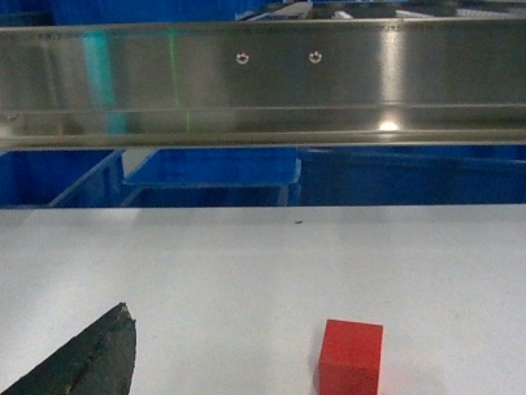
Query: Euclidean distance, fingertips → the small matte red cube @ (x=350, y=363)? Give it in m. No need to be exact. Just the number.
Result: 0.21
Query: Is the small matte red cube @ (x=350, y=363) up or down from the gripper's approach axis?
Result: down
